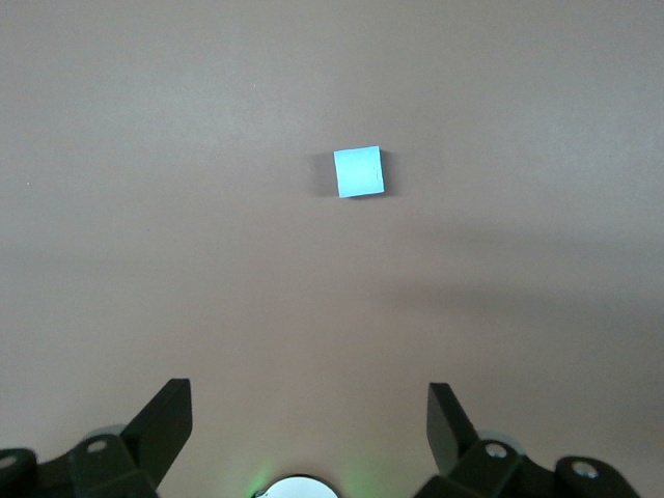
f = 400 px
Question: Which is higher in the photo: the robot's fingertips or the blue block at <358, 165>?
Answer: the blue block at <358, 165>

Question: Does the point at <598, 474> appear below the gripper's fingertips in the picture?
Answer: yes

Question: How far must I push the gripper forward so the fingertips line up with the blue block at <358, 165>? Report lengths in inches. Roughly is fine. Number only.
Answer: 15

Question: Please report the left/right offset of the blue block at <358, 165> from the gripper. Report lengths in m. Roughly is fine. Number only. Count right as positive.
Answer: 0.04

